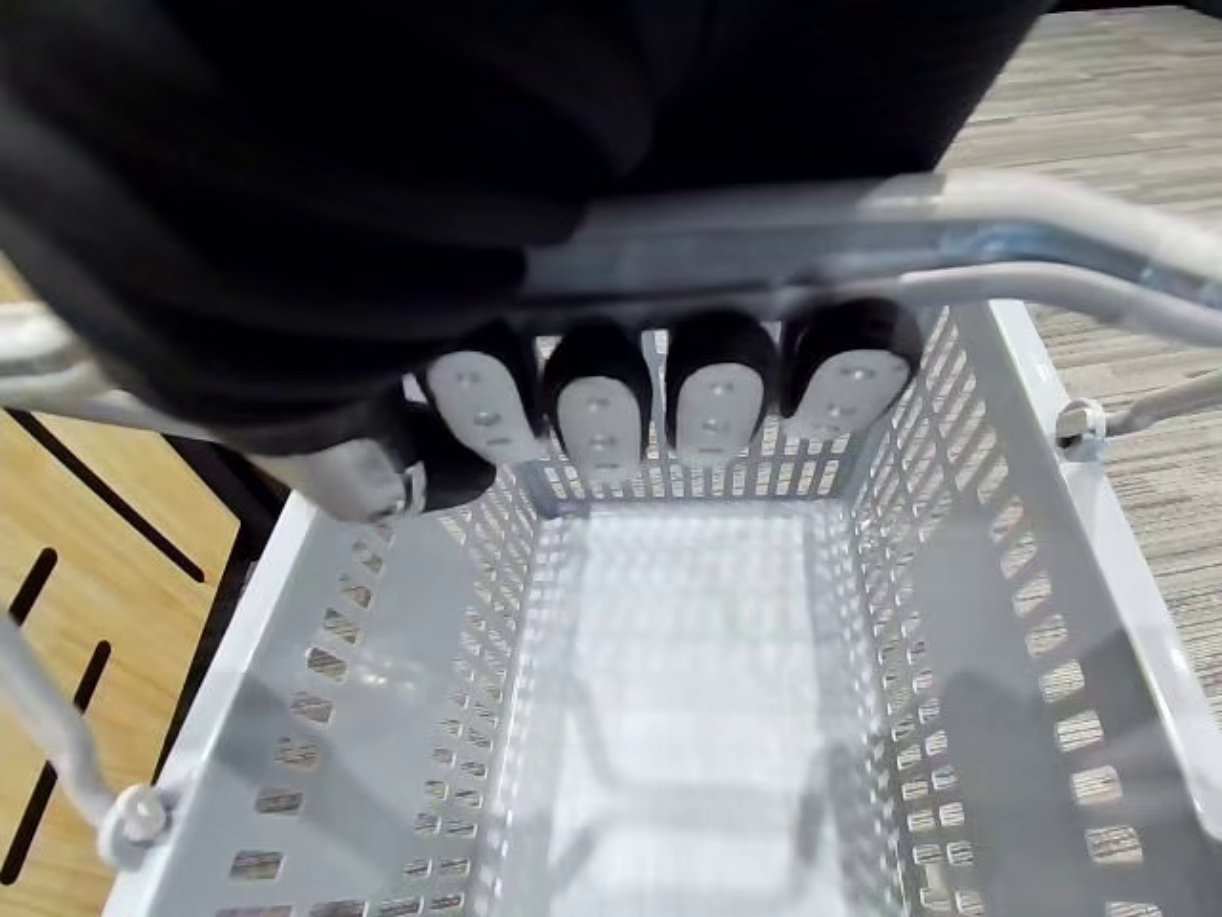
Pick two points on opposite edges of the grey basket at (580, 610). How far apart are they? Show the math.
Real span ≈ 26.2 cm
Edges: (239, 610), (1165, 610)
Span in pixels = 1165 - 239 = 926 px
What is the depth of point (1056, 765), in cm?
15.6
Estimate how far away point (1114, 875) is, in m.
0.13
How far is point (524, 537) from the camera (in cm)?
39.8
